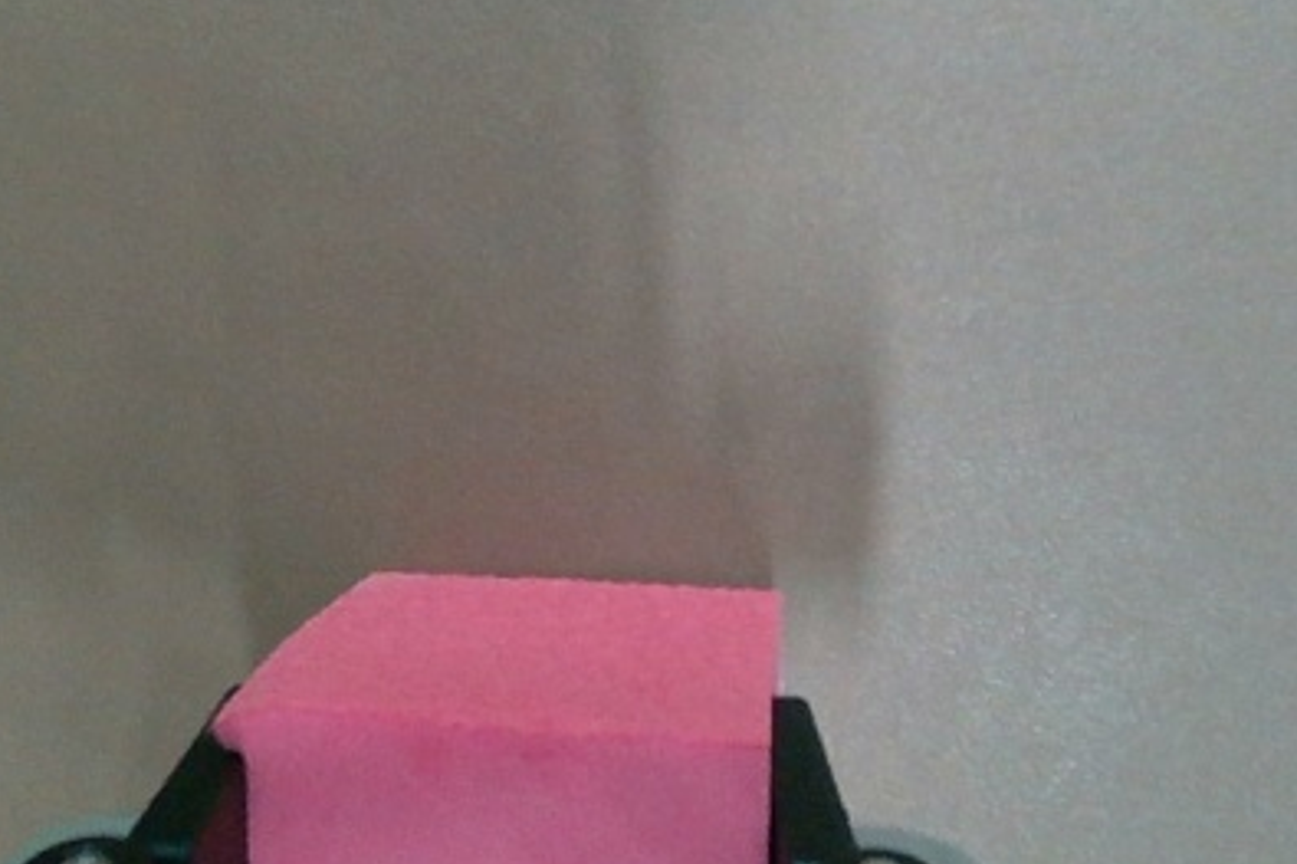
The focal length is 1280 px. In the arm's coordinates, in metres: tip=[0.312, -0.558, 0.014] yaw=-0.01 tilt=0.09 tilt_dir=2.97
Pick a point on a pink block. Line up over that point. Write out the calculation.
Pink block: at (510, 776)
Going straight down, the gripper lands at: (518, 797)
Error right in the image ~ 0.005 m
Error up in the image ~ 0.017 m
Image right, in the arm's axes = (cos(yaw), sin(yaw)) = (cos(-0.01), sin(-0.01)) = (1.000, -0.010)
Image up, in the arm's axes = (-sin(yaw), cos(yaw)) = (0.010, 1.000)
Move = error right * image right + error up * image up = 0.005 * (1.000, -0.010) + 0.017 * (0.010, 1.000) = (0.005, 0.017) m
New position = tip + move = (0.312, -0.558) + (0.005, 0.017) = (0.317, -0.541) m
Length of the move = sqrt(0.005**2 + 0.017**2) = 0.018 m
Lined up to begin with (within 0.02 m)? 0.018 < 0.02, so yes
